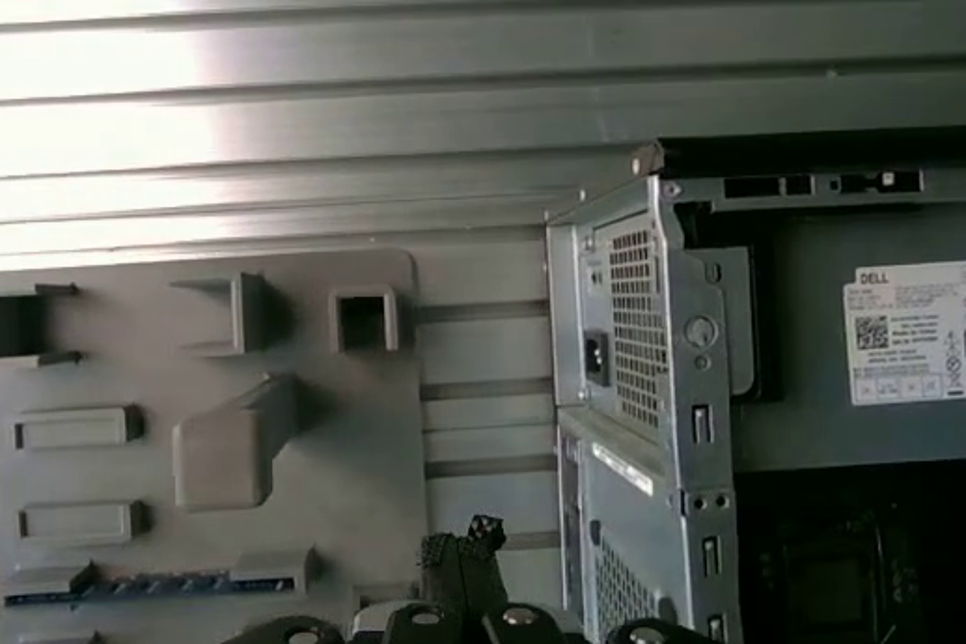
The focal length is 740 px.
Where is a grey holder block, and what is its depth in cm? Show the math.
Position in the image: (224, 445)
Edge pixels: (232, 402), (238, 509)
Span in the image = sqrt((238 - 232)^2 + (509 - 402)^2) = 107 px
True span: about 3.4 cm
Depth = focal length * true span / span in the image = 740 * 3.4 / 107 = 23.5 cm
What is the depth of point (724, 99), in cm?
38.7
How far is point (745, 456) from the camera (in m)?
0.23
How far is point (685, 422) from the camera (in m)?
0.21
